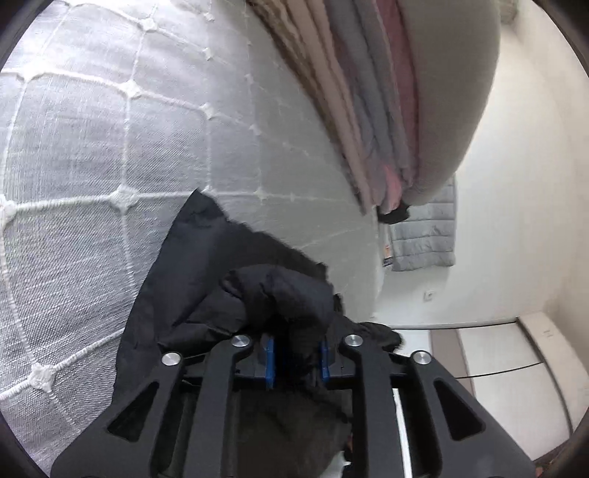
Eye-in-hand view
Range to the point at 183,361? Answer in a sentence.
The point at 183,361 appears at a camera distance of 2.5 inches.
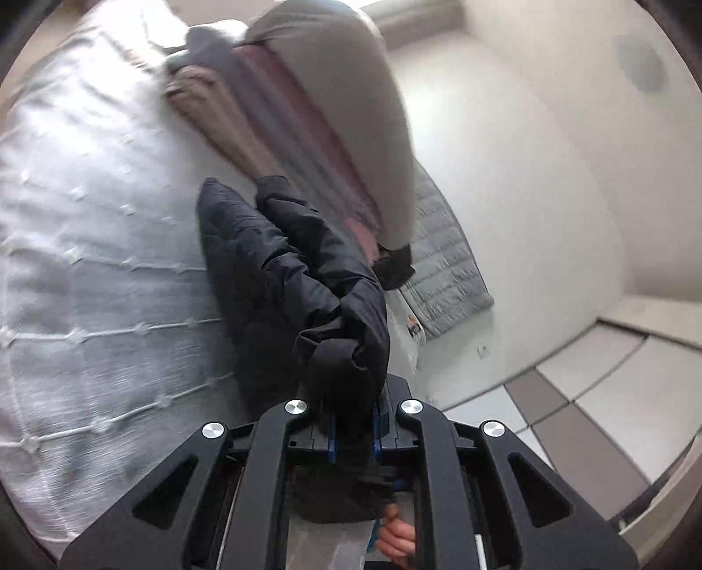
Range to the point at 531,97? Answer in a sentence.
The point at 531,97 appears at a camera distance of 62.6 inches.
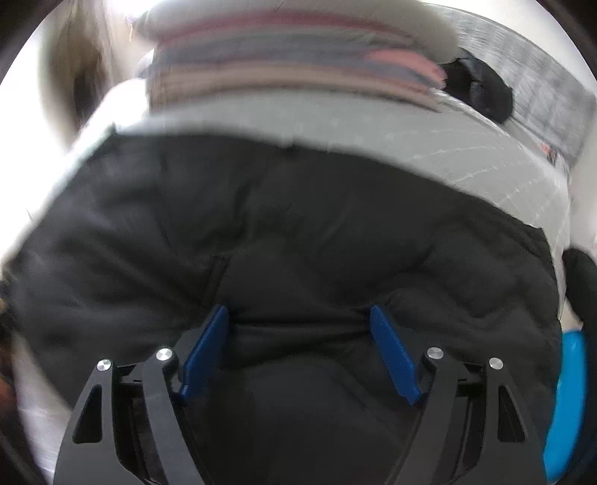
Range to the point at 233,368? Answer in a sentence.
The point at 233,368 appears at a camera distance of 3.8 inches.
